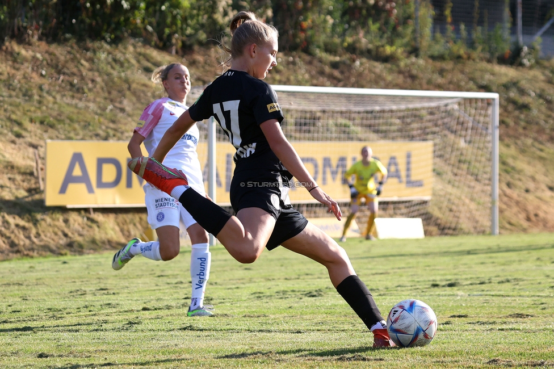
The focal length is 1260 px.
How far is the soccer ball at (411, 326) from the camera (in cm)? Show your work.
Edge pixels: (386, 323), (437, 323)
Physical size: about 27.6 cm
Size in pixels = 437 - 386 = 51 px
Depth = focal length * physical size / size in pixels = 1260 * 27.6 / 51 = 681.9 cm
